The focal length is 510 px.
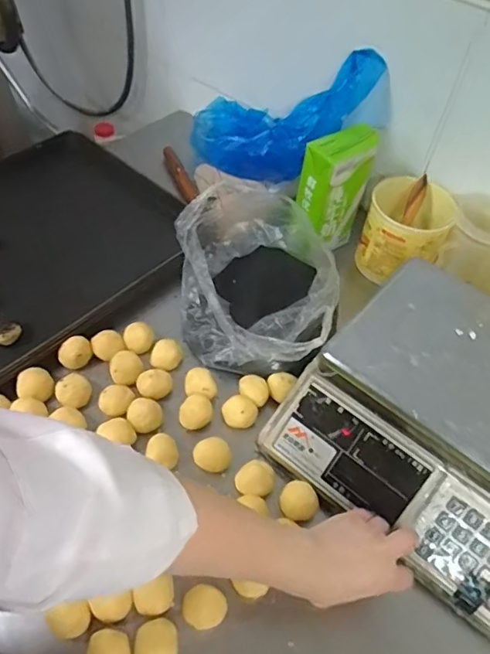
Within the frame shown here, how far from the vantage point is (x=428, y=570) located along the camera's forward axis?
1.784 ft

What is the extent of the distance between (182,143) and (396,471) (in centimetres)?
72.7

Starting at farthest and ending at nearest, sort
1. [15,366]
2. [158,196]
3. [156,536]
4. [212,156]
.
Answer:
1. [212,156]
2. [158,196]
3. [15,366]
4. [156,536]

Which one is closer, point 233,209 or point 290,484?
point 290,484

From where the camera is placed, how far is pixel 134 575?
32.1cm

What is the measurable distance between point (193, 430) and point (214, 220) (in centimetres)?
29.1

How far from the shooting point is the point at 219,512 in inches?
17.20

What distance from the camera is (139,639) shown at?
49.2cm

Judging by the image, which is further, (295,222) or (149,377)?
(295,222)

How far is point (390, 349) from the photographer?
1.958 feet

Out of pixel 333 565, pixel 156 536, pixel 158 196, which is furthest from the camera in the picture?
pixel 158 196

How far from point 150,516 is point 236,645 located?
0.913 ft

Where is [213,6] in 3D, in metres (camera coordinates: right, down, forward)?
(-0.063, -0.642, 1.024)

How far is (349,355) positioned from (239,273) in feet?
0.82

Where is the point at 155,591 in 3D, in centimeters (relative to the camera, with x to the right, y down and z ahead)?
(-9.1, 27.0, 52.2)

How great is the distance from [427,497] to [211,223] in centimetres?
44.3

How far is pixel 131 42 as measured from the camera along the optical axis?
1.12m

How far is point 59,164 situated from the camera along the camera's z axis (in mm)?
875

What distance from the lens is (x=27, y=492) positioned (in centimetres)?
26.7

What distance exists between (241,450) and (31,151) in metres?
0.67

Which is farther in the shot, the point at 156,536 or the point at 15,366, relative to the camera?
the point at 15,366

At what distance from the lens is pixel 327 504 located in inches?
22.92

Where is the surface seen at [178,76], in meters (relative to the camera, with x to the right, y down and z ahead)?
(-0.148, -0.562, 1.148)
